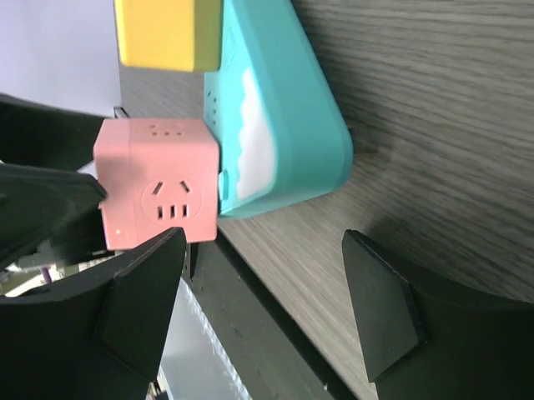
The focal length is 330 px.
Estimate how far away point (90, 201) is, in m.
0.146
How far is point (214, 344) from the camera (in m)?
0.355
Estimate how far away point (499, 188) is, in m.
0.100
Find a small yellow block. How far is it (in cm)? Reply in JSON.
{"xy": [162, 33], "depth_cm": 14.2}
